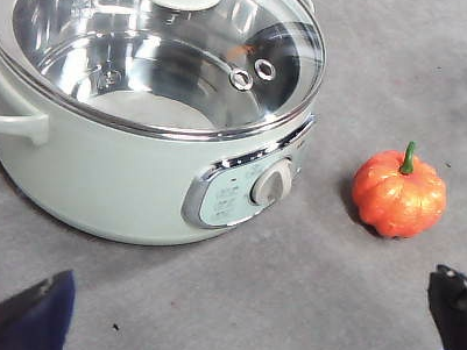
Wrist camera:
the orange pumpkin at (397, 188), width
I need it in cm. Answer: Approx. 7.9cm.
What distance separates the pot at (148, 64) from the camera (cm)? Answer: Approx. 48.8cm.
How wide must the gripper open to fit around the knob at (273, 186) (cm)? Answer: Approx. 3.5cm.
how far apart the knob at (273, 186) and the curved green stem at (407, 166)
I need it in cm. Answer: Approx. 14.7cm.
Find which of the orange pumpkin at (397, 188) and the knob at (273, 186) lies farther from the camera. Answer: The orange pumpkin.
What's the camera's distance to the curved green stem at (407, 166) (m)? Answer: Approx. 0.459m.
